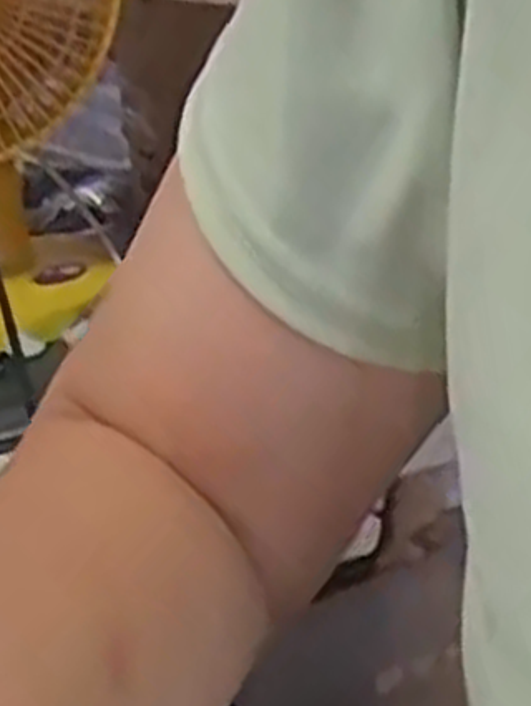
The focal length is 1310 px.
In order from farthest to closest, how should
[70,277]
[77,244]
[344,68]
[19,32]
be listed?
1. [77,244]
2. [70,277]
3. [19,32]
4. [344,68]

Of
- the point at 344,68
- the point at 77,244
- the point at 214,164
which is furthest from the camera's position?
the point at 77,244

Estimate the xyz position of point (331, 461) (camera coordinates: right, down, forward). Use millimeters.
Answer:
(17, 29, 346)

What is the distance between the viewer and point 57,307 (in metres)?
0.845

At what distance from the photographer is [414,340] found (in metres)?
0.308

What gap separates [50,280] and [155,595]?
23.89 inches

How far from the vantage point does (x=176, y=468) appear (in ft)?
1.114

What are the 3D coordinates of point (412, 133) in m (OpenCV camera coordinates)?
(0.030, -0.045, 0.277)

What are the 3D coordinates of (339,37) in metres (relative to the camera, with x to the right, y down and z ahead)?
(0.015, -0.066, 0.282)

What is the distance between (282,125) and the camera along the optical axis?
0.296 metres

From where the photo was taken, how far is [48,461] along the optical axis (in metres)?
0.334

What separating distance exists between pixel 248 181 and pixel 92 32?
53.5 centimetres

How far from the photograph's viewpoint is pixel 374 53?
0.914ft

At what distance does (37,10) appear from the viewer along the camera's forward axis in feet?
2.596

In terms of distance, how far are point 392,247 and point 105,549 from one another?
3.69 inches

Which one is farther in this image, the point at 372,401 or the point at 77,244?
the point at 77,244

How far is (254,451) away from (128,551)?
0.052 meters

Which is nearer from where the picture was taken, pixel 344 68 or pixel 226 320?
pixel 344 68

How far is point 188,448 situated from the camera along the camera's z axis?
0.340m

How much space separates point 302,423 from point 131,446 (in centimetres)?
4.5

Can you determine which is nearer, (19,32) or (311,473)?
(311,473)

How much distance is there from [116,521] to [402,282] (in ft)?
0.285

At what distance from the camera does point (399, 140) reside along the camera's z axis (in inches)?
10.99
